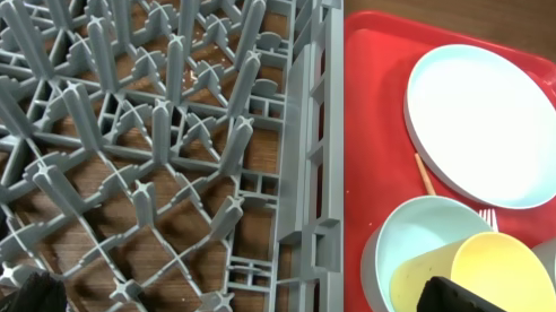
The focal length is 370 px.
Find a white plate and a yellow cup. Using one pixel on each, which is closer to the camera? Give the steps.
White plate: at (486, 131), depth ≈ 38.4 cm
Yellow cup: at (488, 262), depth ≈ 24.1 cm
Comparison: 24.1 < 38.4
Closer: yellow cup
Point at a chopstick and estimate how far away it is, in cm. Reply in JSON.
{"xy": [418, 159], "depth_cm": 35.2}
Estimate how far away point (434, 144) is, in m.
0.36
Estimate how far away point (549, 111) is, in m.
0.39
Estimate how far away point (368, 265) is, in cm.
28.4
